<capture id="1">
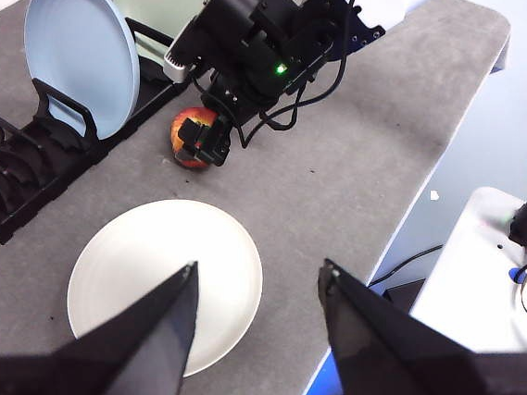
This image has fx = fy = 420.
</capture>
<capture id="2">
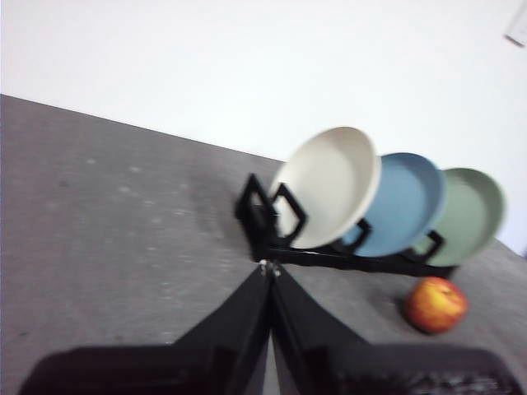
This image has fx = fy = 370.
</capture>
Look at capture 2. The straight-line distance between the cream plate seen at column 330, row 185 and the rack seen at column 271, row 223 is 135 mm.
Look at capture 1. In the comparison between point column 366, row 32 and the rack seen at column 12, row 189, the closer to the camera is point column 366, row 32.
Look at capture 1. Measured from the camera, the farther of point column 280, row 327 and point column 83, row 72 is point column 83, row 72.
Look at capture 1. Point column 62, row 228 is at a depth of 510 mm.
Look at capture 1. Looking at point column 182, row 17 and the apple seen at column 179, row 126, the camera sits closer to the apple seen at column 179, row 126.
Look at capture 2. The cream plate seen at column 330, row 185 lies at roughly 574 mm from the camera.
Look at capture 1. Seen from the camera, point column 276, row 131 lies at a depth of 606 mm.
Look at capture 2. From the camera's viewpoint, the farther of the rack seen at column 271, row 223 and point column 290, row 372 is the rack seen at column 271, row 223.
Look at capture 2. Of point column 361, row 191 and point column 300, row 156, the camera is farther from point column 300, row 156.
